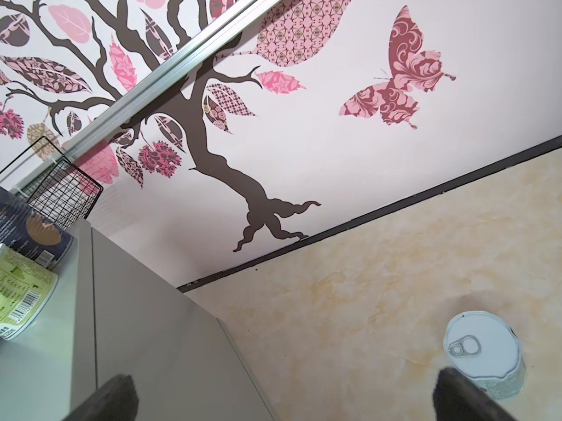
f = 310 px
[request] gripper has to go right for the white-lidded can at pixel x=481, y=354? Yes or no?
[reply] Yes
[request] How far to go forward till I'm level with the white-lidded can at pixel x=481, y=354? Tell me briefly.
[reply] Around 17.2 cm to go.
